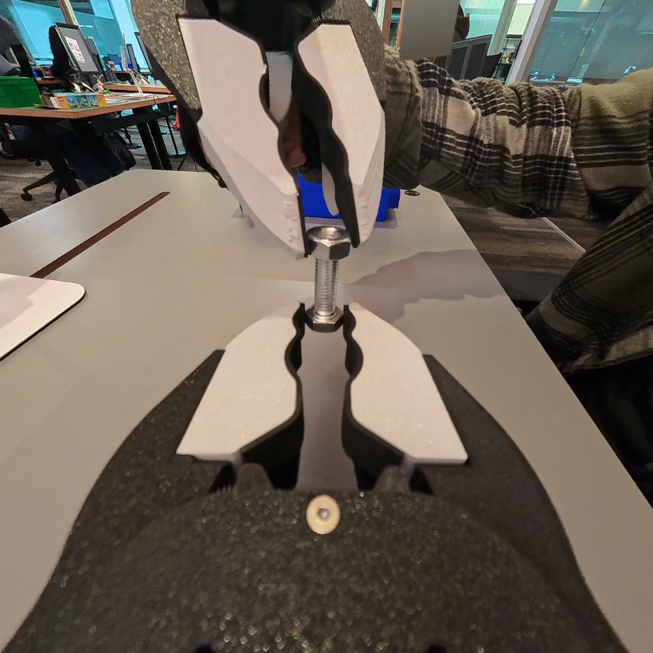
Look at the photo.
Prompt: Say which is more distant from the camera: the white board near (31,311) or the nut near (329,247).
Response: The white board.

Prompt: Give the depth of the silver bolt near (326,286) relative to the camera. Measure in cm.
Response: Approximately 11.6 cm.

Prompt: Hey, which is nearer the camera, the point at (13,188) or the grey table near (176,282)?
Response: It's the grey table near (176,282).

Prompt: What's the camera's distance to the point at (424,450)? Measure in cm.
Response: 6.5 cm from the camera.

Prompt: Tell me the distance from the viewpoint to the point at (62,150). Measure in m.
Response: Approximately 2.098 m.

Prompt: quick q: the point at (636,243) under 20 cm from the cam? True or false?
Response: False.

